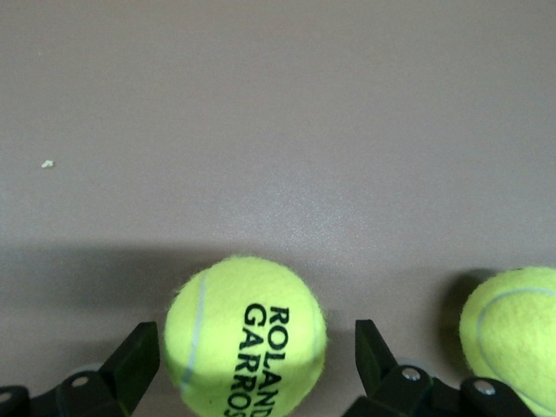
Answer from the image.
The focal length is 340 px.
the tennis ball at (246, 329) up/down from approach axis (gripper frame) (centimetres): up: 2.2
